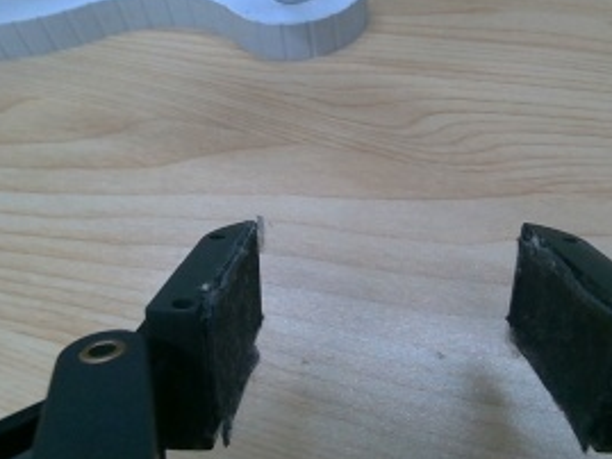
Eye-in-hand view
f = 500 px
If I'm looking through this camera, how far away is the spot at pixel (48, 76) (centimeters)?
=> 20.7 centimeters.
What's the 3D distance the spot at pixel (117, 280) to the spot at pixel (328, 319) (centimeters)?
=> 6.2 centimeters.
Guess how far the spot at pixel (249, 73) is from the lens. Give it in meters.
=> 0.193 meters.
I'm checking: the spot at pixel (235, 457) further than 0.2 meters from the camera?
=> No.
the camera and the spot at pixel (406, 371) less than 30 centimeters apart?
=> Yes.
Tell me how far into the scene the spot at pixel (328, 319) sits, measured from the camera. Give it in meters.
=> 0.127 meters.
